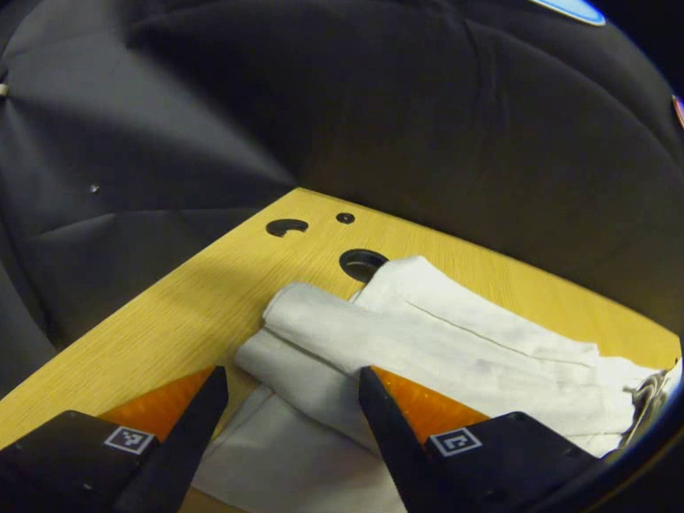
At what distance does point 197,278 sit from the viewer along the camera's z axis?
204mm

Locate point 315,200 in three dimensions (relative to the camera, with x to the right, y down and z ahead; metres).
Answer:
(-0.033, -0.082, 0.355)

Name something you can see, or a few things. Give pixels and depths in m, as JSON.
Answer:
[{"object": "wooden worktop", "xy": [192, 315], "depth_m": 0.173}, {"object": "white trousers", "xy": [439, 349], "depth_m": 0.181}]

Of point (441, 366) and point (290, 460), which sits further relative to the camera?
point (441, 366)

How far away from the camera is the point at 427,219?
34.2cm

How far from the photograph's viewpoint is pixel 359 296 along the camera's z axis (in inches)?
8.69

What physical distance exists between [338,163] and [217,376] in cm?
28.2

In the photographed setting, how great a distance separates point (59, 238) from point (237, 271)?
0.34 metres

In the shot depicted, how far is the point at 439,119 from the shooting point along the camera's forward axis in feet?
0.76

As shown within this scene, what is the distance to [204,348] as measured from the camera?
0.502 ft

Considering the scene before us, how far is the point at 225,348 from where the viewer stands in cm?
15.8

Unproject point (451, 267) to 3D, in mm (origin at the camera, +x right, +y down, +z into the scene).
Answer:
(120, 14, 291)

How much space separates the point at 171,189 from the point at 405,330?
0.35 meters

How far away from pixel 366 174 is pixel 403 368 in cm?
24.6

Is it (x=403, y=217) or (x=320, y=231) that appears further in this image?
(x=403, y=217)

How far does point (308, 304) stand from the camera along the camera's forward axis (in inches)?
6.93

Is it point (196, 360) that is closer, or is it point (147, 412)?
point (147, 412)

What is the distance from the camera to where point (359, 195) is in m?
0.35
